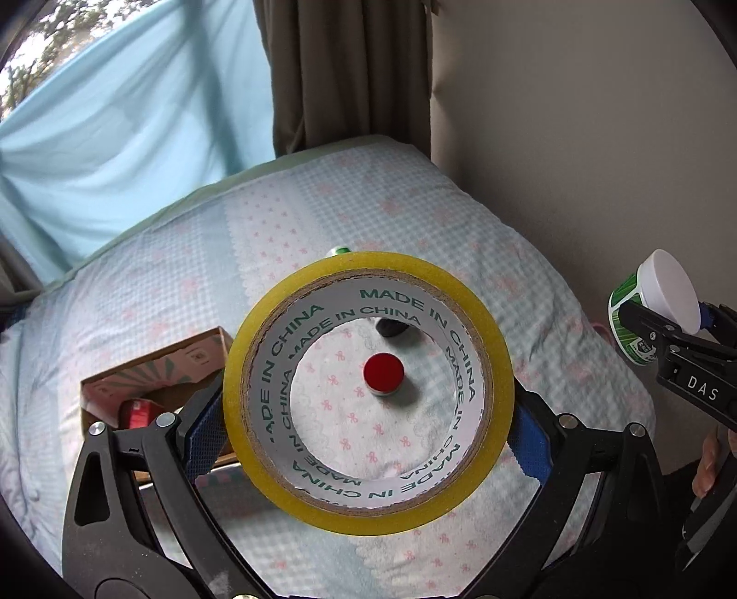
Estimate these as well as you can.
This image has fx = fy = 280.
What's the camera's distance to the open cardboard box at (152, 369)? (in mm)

Approximately 307 millimeters.

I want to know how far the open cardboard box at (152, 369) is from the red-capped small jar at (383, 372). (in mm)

Approximately 333 millimeters.

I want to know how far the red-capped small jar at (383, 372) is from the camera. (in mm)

Approximately 346 millimeters.

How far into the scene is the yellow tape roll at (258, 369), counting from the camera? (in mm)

Approximately 88 millimeters.

